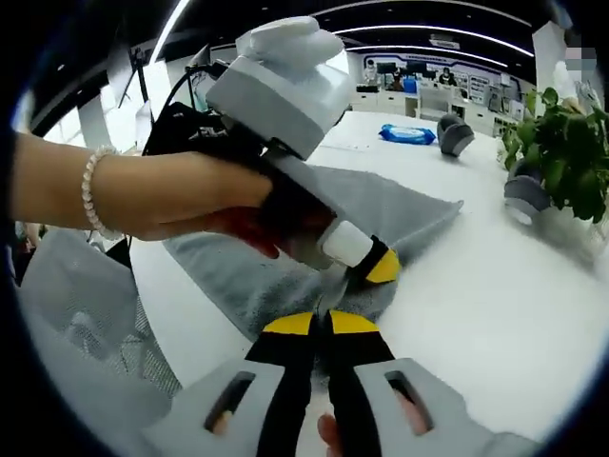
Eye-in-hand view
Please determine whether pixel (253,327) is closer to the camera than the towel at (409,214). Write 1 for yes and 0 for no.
1
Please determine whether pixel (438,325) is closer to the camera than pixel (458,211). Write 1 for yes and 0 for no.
1
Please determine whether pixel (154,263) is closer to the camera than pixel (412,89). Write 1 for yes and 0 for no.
1
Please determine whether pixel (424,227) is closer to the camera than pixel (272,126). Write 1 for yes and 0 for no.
0
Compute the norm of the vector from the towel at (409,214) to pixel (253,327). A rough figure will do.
251 millimeters
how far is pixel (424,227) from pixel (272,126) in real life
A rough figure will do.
241 millimeters
